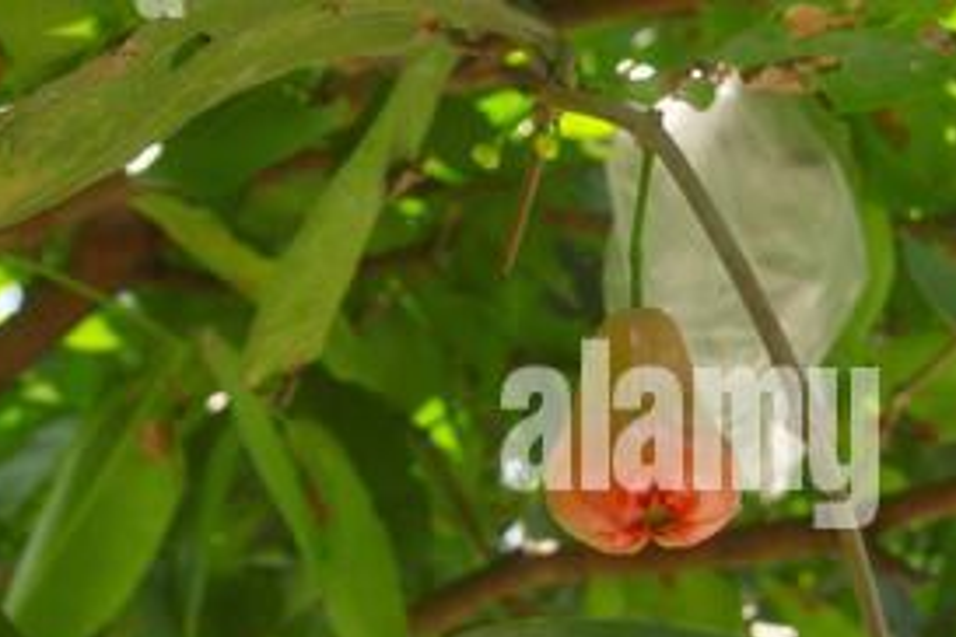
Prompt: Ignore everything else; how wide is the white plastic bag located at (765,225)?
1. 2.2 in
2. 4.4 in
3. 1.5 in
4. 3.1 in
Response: 4.

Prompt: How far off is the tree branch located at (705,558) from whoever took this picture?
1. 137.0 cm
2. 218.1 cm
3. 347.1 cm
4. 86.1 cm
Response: 1.

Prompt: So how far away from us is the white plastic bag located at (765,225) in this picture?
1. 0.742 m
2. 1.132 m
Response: 2.

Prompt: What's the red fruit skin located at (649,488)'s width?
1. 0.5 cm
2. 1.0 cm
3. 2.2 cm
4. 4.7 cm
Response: 4.

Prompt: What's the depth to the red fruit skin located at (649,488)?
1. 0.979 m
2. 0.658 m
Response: 1.

